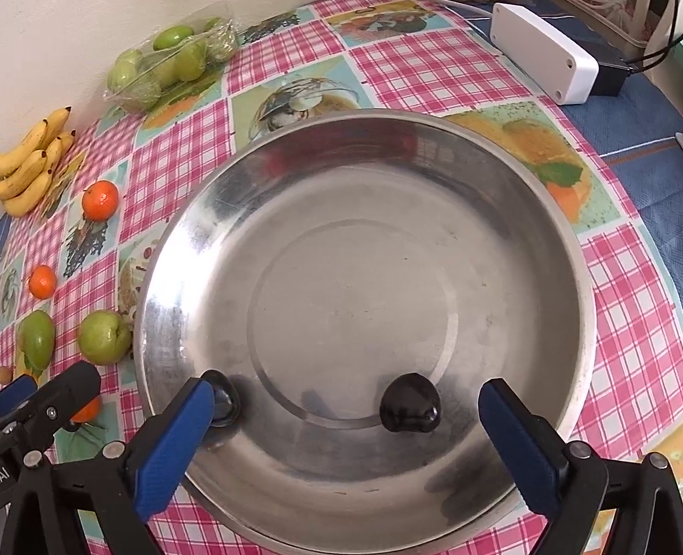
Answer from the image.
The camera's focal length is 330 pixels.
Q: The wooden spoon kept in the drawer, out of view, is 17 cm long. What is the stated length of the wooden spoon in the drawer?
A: 17 cm
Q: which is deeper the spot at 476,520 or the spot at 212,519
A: The spot at 212,519.
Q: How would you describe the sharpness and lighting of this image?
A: Fairly sharp and brightly lit
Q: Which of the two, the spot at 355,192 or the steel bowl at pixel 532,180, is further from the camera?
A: The spot at 355,192.
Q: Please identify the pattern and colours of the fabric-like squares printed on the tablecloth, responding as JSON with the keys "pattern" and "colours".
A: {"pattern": "checked", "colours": ["pink", "white"]}
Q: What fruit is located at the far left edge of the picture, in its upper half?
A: It is a bunch of yellow bananas.
